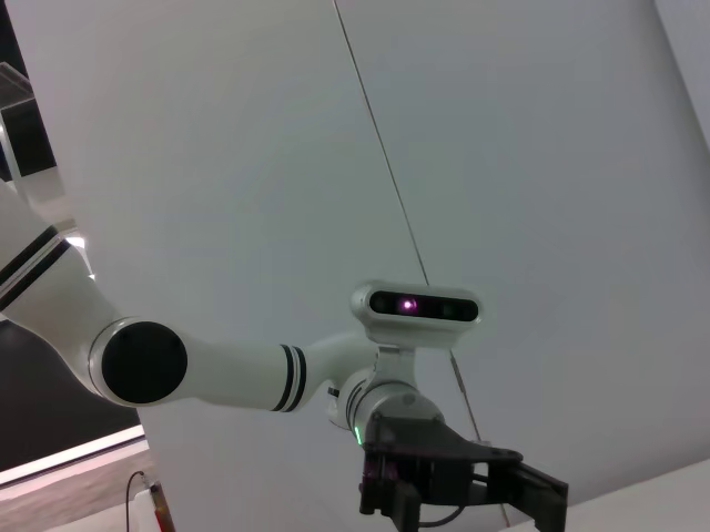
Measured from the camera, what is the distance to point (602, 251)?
2.754ft

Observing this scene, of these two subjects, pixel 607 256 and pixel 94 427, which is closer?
pixel 607 256

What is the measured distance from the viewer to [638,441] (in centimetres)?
82.7

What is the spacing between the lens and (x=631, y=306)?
836mm

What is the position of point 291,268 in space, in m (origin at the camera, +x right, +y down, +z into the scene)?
(-0.089, 0.001, 0.840)

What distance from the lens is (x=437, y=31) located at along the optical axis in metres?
0.850

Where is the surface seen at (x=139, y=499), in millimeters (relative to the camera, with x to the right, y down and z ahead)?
(-569, 592, 1730)

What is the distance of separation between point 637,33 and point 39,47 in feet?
2.458

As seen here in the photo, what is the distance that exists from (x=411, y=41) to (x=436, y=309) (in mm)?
458

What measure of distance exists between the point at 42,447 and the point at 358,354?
3.215 m

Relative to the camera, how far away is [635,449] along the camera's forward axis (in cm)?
82.7

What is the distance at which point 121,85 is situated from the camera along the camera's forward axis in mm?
852

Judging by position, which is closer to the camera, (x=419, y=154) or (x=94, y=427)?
(x=419, y=154)

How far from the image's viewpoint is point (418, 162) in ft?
2.776

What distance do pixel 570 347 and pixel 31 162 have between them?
10.555ft

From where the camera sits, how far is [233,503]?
81.2cm

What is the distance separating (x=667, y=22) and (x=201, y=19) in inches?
22.37

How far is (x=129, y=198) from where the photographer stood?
845 mm

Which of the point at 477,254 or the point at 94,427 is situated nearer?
the point at 477,254

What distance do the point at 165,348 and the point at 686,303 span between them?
0.638 meters

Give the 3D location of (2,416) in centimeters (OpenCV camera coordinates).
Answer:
(-175.9, 72.8, 331.8)
